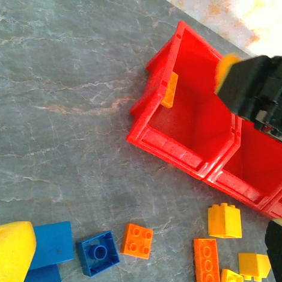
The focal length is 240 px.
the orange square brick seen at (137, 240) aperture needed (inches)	1.3
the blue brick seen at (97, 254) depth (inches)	9.0
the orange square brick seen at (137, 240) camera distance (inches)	10.2
